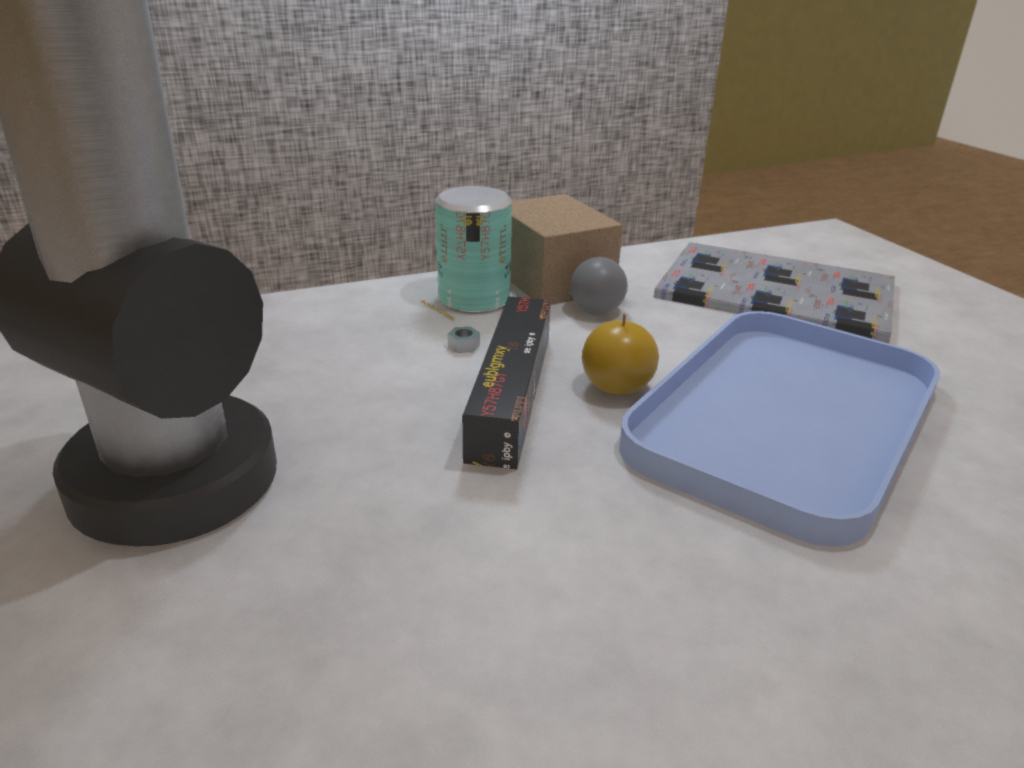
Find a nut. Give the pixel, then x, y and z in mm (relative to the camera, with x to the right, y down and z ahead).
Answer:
[463, 339], at (-44, -40, 682)

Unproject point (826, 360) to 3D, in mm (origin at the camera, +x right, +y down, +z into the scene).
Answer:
(284, -21, 685)

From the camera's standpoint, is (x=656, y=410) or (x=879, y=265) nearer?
(x=656, y=410)

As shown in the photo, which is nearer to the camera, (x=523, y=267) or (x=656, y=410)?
(x=656, y=410)

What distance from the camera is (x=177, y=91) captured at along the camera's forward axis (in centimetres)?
96.0

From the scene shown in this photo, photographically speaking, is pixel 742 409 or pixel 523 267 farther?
pixel 523 267

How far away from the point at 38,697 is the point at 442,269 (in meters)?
0.49

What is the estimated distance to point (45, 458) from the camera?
53.9cm

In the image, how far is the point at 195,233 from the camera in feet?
3.45

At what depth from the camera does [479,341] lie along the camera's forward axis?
698 millimetres

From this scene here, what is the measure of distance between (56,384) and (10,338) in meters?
0.20

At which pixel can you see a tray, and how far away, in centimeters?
[784, 424], 59.3 centimeters

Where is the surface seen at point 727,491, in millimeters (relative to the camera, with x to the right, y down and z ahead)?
(142, 71, 500)

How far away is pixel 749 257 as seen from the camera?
881mm

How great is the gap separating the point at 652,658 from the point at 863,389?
0.36 m

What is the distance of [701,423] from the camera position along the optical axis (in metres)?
0.59

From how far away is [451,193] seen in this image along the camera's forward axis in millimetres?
737

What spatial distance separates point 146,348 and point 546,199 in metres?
0.53

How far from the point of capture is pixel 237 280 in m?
0.45
